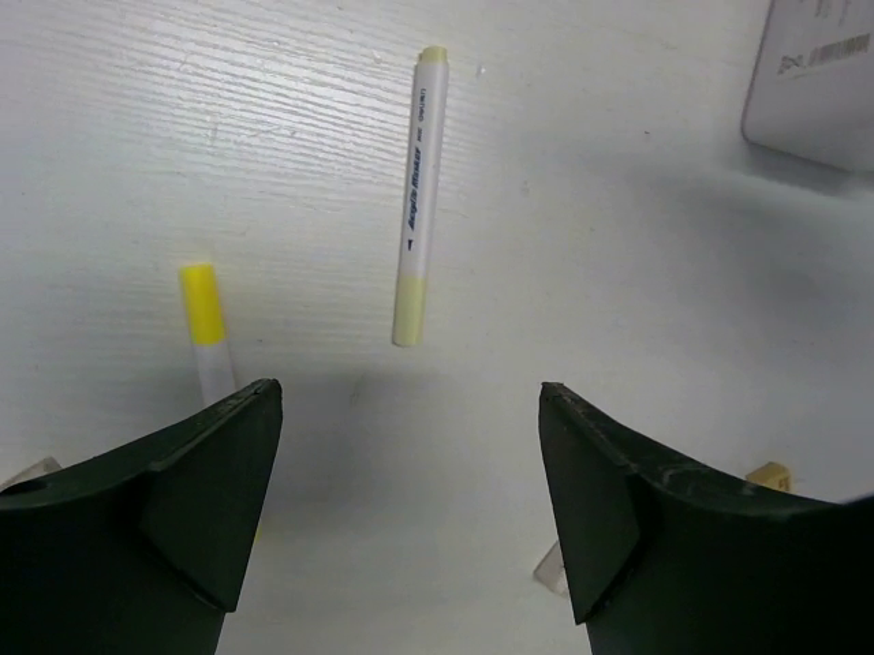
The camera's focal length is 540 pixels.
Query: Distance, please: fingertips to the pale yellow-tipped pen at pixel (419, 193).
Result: 110 mm
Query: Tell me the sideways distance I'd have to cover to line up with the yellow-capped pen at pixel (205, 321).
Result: Left: 81 mm
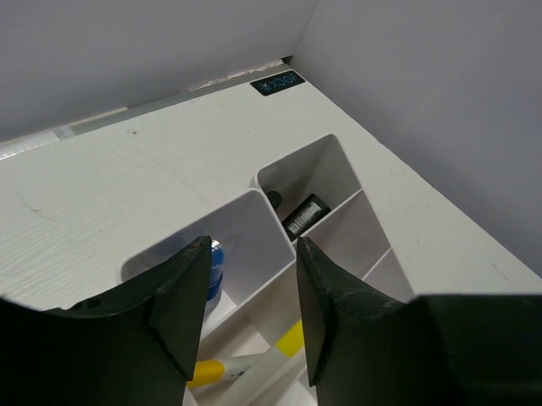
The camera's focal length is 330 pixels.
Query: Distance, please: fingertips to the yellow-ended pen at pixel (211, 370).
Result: 88 mm
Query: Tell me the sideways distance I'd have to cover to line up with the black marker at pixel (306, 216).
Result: Right: 41 mm
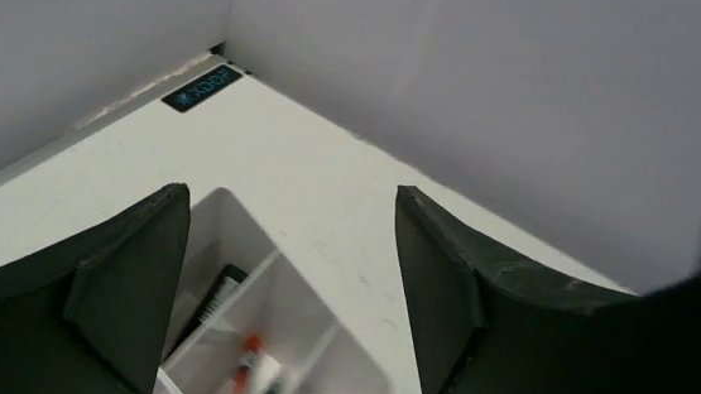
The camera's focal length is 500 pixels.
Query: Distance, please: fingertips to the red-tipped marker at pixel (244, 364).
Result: 244 mm
